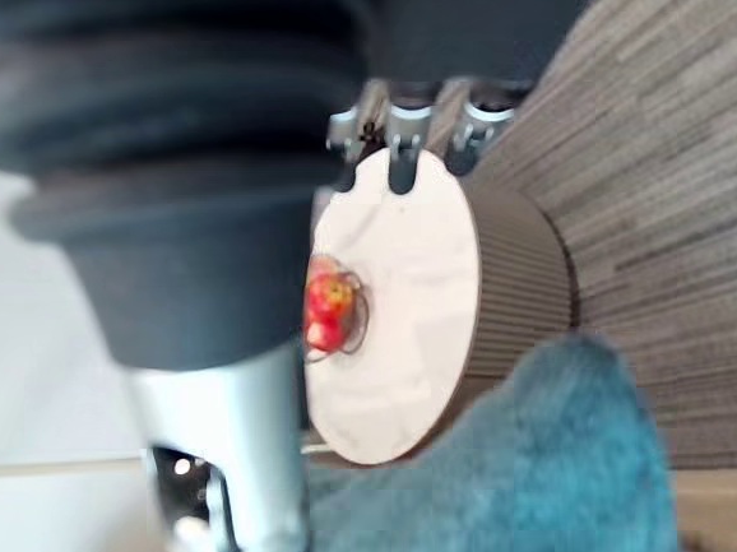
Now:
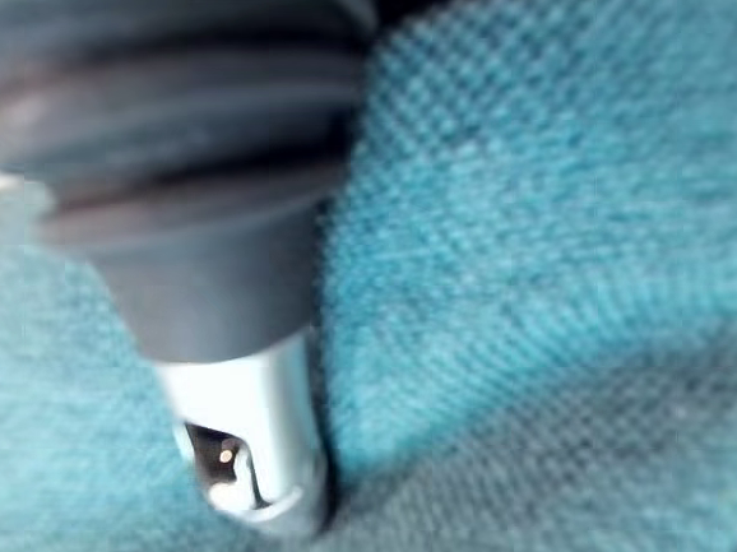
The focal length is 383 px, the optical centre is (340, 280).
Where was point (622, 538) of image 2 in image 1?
out of view
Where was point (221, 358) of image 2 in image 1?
moved
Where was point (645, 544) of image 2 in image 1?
out of view
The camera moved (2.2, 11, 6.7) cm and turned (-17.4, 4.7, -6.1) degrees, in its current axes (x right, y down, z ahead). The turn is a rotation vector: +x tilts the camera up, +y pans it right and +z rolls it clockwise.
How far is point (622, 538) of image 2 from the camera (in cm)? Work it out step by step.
In image 1: out of view, so can't triangulate
Depth by eye ≈ 6.7 cm
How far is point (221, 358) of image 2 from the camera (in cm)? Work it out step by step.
In image 1: it moved, so can't triangulate
Depth by eye ≈ 7.1 cm
